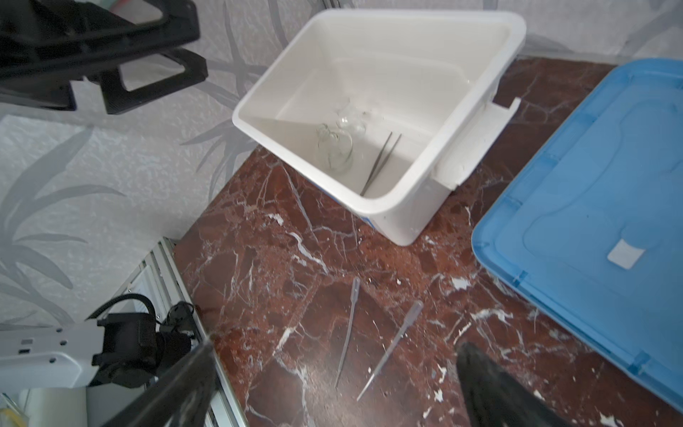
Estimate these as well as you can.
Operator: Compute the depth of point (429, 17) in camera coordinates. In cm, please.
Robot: 28.3 centimeters.
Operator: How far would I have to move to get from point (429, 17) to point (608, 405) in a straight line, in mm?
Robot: 412 millimeters.
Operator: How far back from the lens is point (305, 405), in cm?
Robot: 33.0 centimeters.
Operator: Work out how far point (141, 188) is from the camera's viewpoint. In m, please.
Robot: 0.562 meters.
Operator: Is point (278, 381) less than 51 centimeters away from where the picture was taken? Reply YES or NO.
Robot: YES.
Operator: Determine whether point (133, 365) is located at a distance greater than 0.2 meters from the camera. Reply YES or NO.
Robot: YES.
